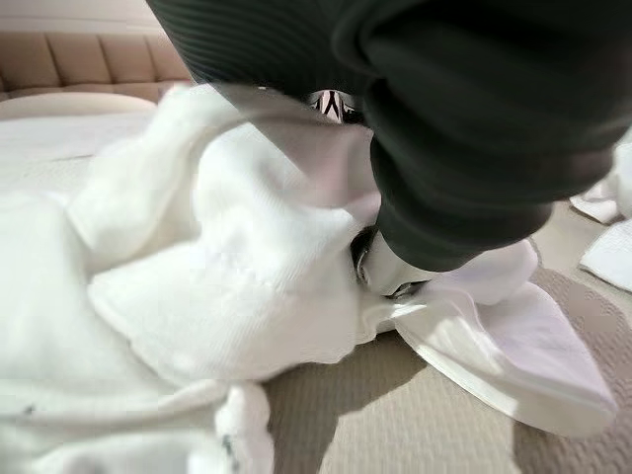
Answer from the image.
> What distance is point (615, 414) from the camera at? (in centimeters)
It's about 8.1 centimeters away.
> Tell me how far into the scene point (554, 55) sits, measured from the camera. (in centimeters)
Depth: 3.9 centimeters.
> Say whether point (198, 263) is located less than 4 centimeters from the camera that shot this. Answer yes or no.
No.
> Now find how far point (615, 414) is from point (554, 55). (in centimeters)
approx 9.2 centimeters
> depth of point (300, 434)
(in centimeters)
Its depth is about 7.9 centimeters.
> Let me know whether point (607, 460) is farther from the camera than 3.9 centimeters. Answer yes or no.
Yes.
